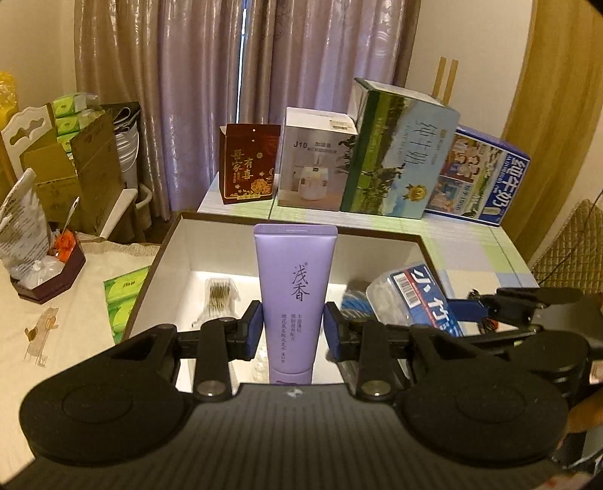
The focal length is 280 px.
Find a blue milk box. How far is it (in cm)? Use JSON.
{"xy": [479, 176], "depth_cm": 57.2}
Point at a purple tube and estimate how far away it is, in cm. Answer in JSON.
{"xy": [293, 297], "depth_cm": 12.7}
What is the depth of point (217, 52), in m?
1.073
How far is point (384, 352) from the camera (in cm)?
7.6
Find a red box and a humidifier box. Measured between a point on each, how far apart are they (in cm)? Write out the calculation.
Red box: pixel (250, 163), depth ~ 52.6 cm
Humidifier box: pixel (316, 161), depth ~ 52.1 cm
Difference across the image ~ 12.7 cm
Depth difference = 52.6 - 52.1 = 0.5 cm
Distance = sqrt(difference across the image**2 + depth difference**2) = sqrt(12.7**2 + 0.5**2) = 12.7 cm
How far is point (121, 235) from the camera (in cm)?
111.5
